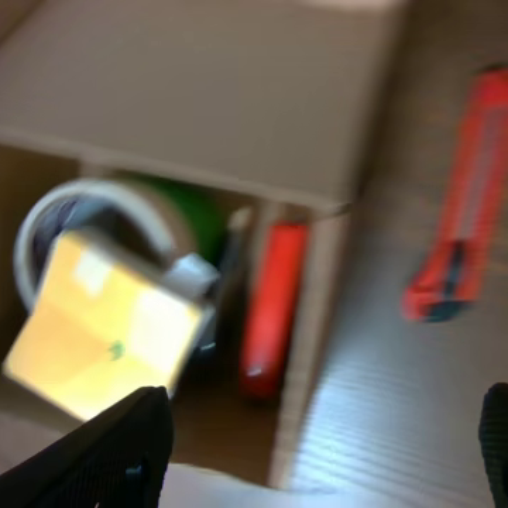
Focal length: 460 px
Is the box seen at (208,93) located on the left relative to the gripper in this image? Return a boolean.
True
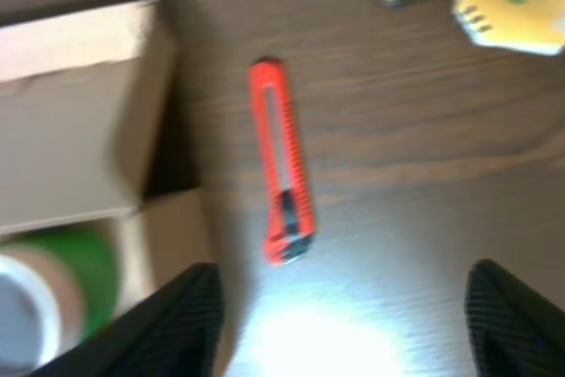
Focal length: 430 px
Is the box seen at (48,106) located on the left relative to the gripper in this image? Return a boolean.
True
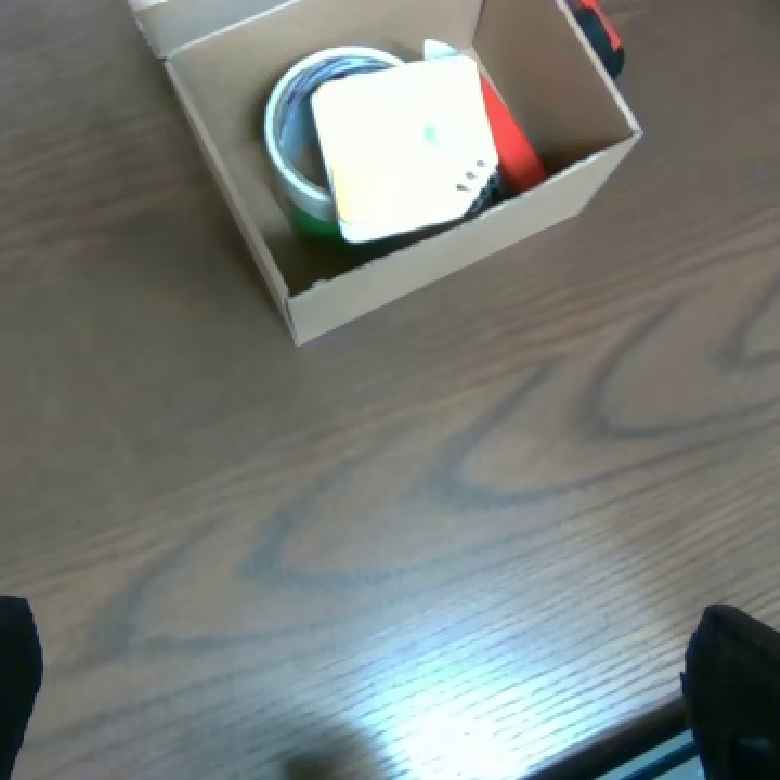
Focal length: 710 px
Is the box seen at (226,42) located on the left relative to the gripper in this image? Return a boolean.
True
